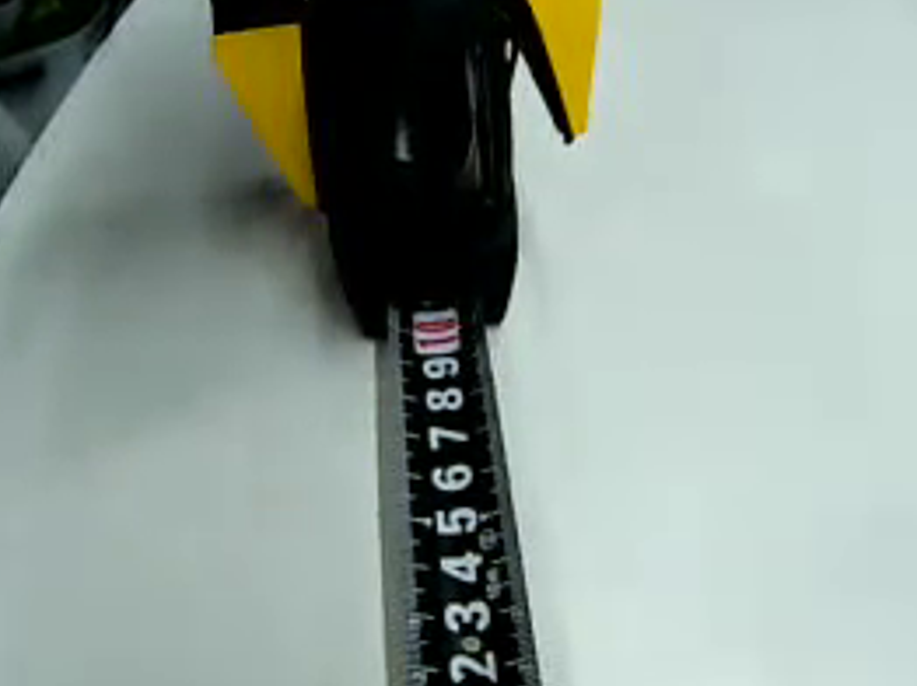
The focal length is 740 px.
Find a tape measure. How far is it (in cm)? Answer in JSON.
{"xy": [463, 628], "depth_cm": 12.8}
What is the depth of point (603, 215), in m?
0.214
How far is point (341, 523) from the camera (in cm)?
15.7
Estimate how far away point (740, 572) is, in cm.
14.5
